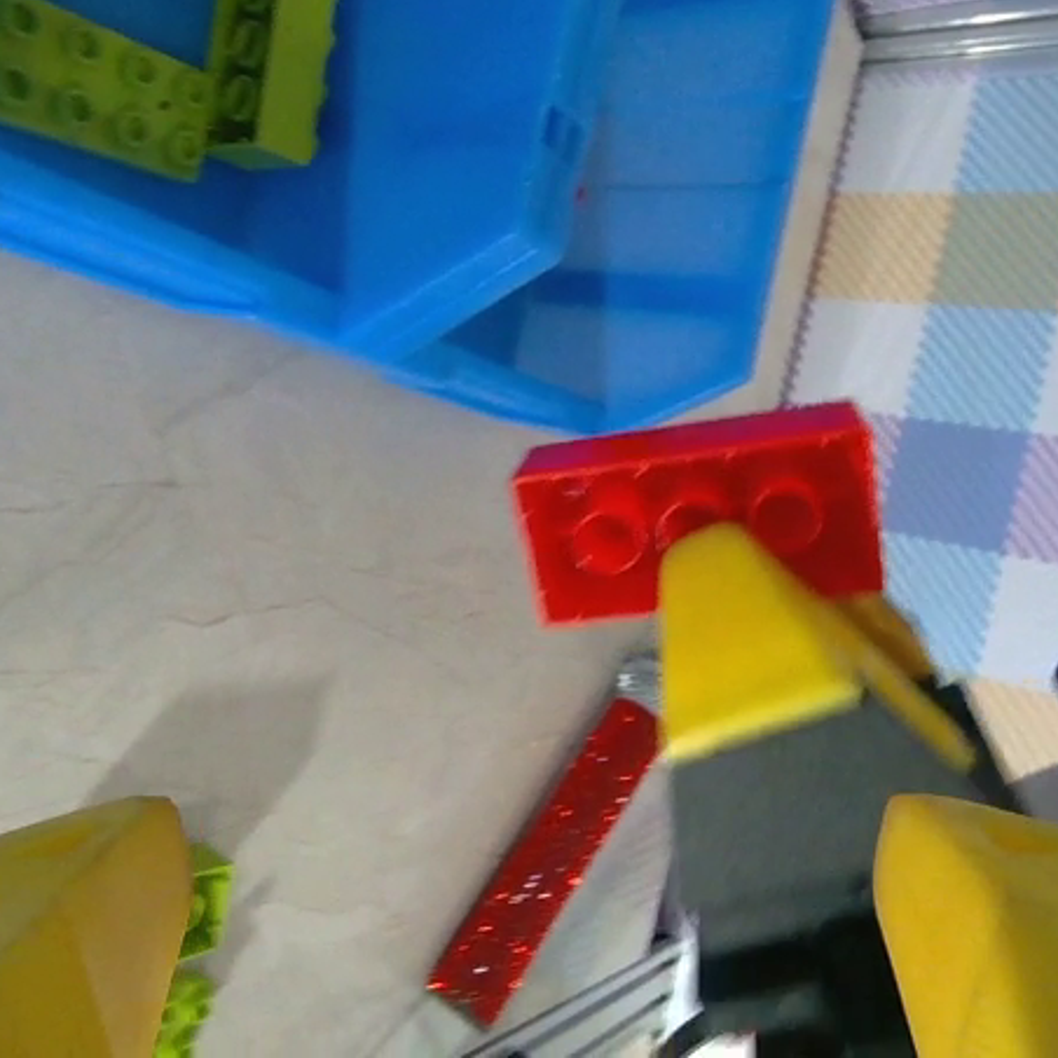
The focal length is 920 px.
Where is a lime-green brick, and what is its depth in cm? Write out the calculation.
Pixel: (50, 73)
Edge pixels: (66, 144), (104, 28)
Size in the image = √((104 − 66)² + (144 − 28)²) = 122 px
Real size ≈ 3.3 cm
Depth = focal length × real size ÷ size in the image = 920 × 3.3 ÷ 122 = 24.9 cm
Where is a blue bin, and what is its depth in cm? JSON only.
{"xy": [429, 209], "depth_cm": 25.4}
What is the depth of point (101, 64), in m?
0.24
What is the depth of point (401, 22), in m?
0.27
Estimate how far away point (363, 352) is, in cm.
27.7
